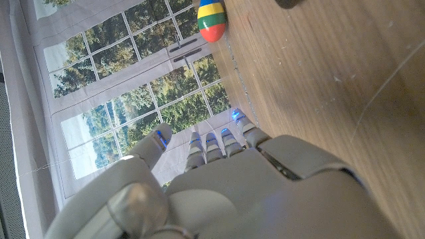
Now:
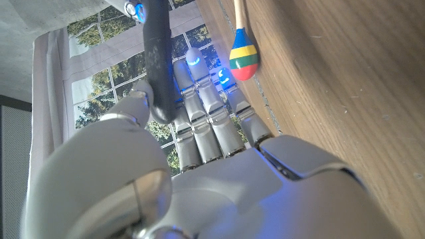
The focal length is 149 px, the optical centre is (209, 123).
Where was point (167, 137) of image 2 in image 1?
[149, 106]
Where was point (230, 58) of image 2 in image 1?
[198, 16]
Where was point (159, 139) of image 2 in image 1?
[142, 107]
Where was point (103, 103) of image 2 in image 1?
[80, 72]
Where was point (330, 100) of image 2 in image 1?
[271, 54]
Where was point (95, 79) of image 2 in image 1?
[70, 45]
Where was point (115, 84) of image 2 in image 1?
[92, 51]
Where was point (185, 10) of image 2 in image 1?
out of view
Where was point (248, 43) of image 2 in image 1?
[214, 0]
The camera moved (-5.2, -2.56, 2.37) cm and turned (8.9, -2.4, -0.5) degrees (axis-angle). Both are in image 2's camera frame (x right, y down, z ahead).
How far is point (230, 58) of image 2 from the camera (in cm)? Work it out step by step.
Same point in image 1: (198, 16)
Lens distortion: small, but non-square pixels can throw off triangulation
Depth by eye ~ 30.2 cm
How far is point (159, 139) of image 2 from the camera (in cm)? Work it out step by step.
Same point in image 1: (142, 107)
Lens distortion: small
With the camera's turn undone = (142, 107) rotated by (-8.9, 2.4, 0.5) degrees = (150, 130)
Shift in x = 150 - 159 = -9 px, too small to triangulate
Depth by eye ~ 61.3 cm
